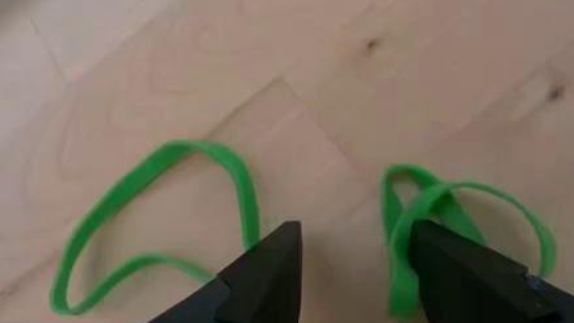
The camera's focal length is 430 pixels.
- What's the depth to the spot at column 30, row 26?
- about 15.3 centimetres
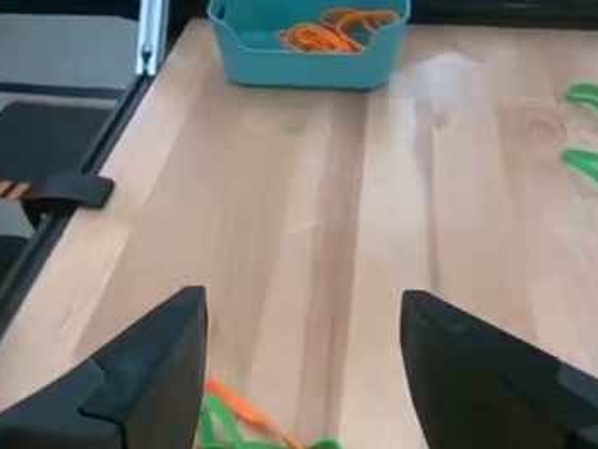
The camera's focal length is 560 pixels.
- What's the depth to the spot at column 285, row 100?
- about 44.5 centimetres
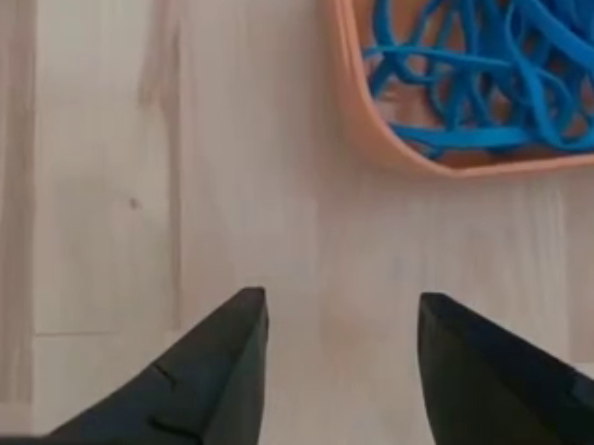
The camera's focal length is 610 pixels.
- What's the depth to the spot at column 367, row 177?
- about 21.3 centimetres
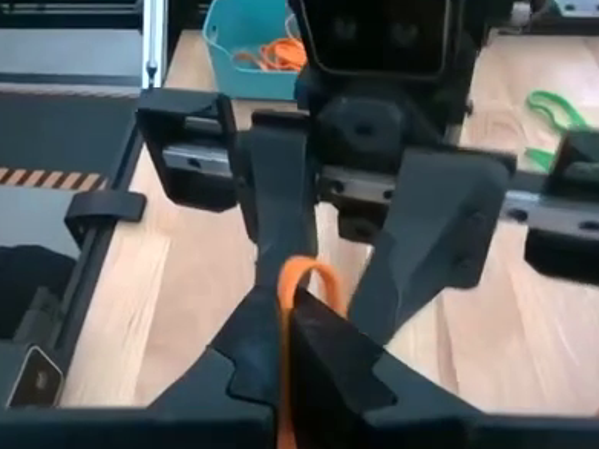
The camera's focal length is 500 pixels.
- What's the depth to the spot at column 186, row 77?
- about 48.0 centimetres
